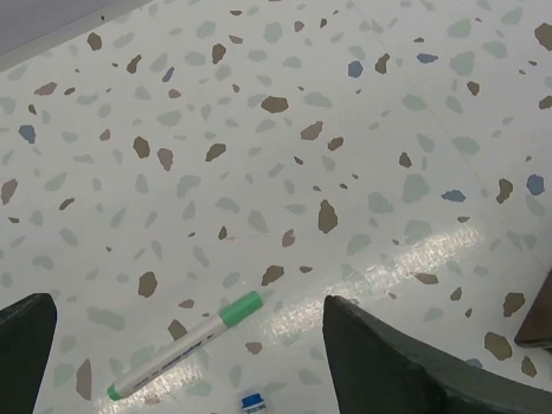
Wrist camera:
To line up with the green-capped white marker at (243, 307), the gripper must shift right.
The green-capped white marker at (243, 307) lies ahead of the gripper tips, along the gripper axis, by 9.1 centimetres.
